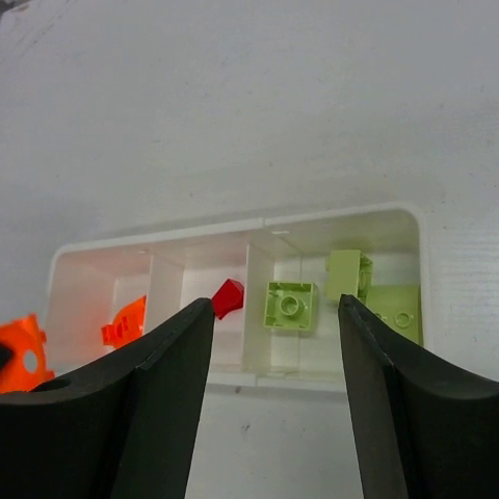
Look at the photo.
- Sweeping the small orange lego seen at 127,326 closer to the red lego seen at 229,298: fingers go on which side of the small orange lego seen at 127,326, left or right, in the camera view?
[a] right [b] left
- b
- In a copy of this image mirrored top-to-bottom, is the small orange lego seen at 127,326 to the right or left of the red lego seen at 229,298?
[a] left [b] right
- a
